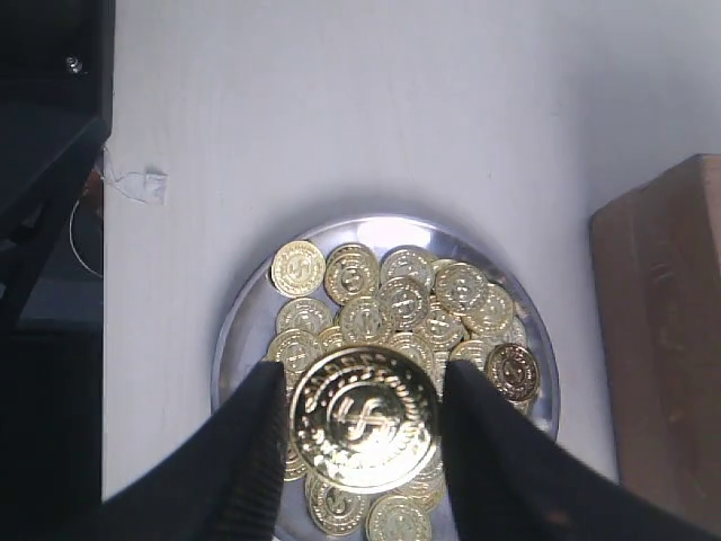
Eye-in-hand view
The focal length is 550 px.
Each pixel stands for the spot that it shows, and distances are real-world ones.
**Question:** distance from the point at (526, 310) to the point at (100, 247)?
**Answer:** ~0.266m

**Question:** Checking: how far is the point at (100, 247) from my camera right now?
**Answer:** ~0.343m

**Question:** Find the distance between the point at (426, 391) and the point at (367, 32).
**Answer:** ~0.328m

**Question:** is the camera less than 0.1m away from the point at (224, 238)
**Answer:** no

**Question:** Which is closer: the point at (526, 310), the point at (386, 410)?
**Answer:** the point at (386, 410)

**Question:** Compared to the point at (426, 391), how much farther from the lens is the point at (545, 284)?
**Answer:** ~0.237m

